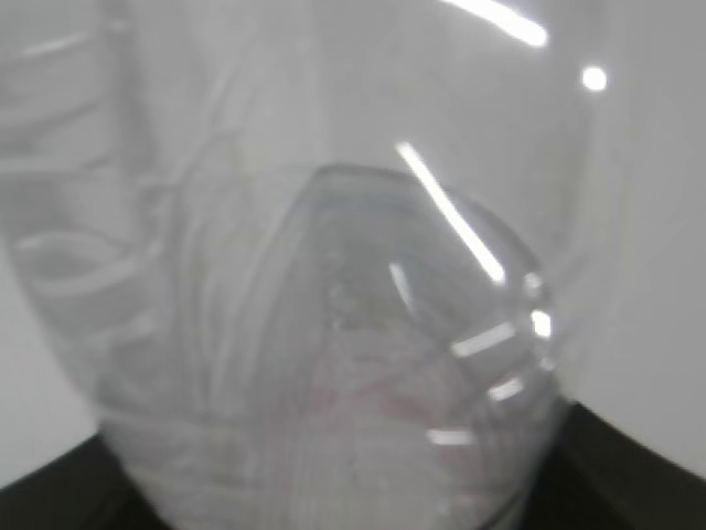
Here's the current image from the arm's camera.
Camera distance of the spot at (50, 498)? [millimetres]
64
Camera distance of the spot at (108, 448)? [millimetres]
77
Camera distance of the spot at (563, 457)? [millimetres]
74
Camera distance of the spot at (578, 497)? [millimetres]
67
